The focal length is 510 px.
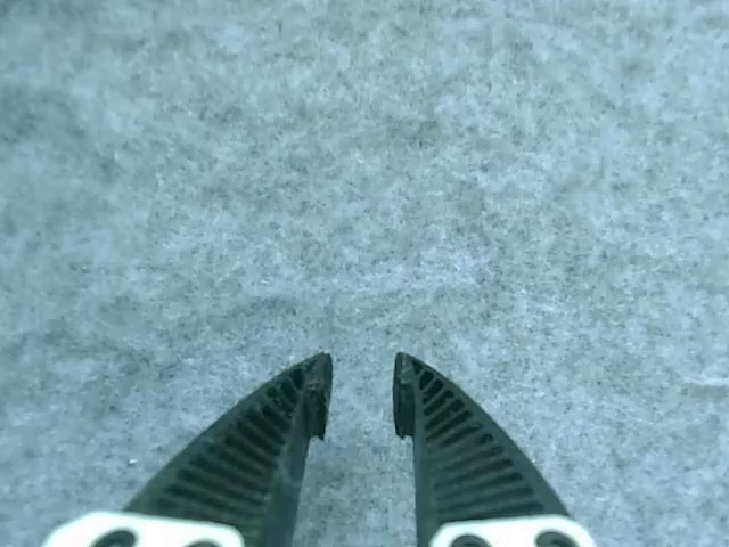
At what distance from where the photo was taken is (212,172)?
13.7 cm

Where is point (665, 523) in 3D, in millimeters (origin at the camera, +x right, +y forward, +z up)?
(80, 142, -69)

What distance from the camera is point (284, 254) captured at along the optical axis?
13.7 centimetres

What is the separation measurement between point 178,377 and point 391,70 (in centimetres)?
10.3

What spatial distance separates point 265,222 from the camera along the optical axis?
138mm

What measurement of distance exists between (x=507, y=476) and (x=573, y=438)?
0.064 metres

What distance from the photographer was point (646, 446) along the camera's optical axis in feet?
0.474

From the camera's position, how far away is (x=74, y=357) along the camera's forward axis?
12.7 centimetres

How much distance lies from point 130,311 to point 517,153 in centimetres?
11.5

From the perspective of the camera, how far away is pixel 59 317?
0.128 metres

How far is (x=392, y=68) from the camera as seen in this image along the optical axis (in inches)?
5.89

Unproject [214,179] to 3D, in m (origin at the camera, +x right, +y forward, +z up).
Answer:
(-0.043, 0.137, 0.025)

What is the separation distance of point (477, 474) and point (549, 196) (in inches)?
3.58

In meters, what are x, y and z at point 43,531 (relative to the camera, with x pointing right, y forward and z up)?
(-0.078, 0.120, -0.061)

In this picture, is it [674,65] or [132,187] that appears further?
[674,65]

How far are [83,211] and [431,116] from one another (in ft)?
0.318

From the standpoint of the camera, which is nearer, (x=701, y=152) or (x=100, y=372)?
(x=100, y=372)

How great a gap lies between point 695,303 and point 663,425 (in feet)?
0.122

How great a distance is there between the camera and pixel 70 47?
0.137m

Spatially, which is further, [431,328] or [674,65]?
[674,65]

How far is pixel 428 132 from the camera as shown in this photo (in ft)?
0.486
